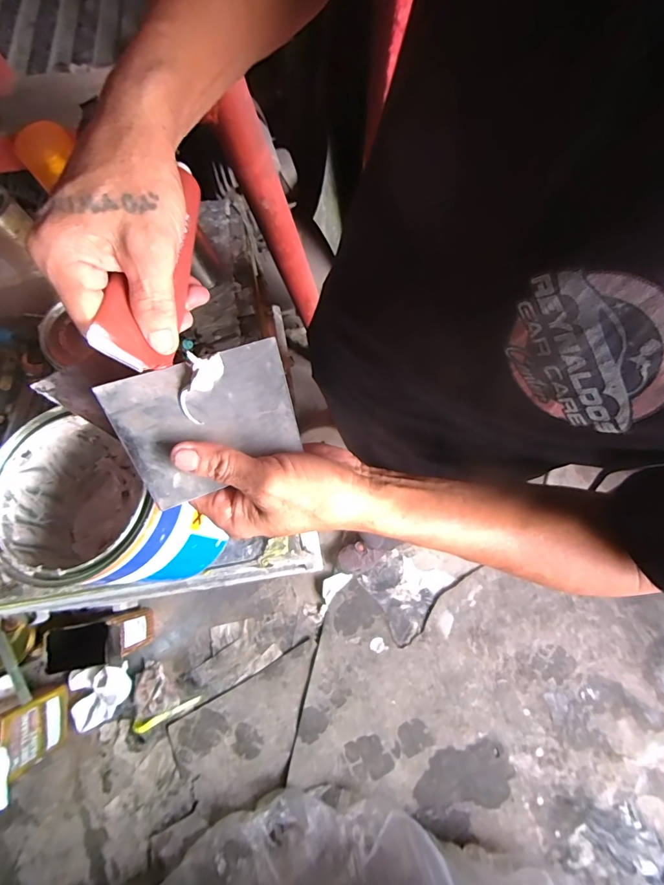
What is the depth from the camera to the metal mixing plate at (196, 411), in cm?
27.3
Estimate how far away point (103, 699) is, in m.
1.133
